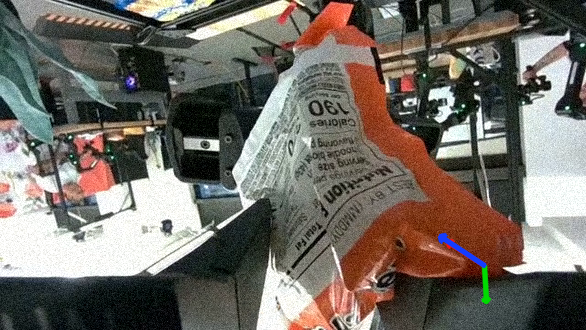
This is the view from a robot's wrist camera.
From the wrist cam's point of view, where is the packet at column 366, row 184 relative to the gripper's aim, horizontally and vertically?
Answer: 1.0 centimeters right / 2.2 centimeters up
